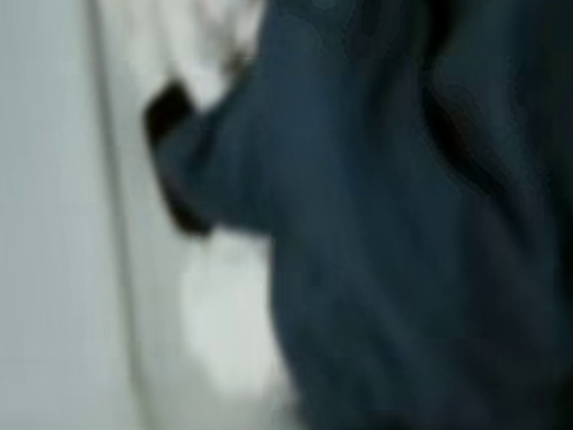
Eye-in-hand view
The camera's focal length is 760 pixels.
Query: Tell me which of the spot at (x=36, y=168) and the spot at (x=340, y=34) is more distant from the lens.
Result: the spot at (x=36, y=168)
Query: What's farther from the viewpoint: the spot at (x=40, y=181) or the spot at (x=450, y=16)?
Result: the spot at (x=40, y=181)
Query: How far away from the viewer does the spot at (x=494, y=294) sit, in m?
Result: 0.48 m
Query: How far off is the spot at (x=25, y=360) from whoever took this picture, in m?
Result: 1.40 m
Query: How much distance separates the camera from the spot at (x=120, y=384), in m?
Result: 1.45 m
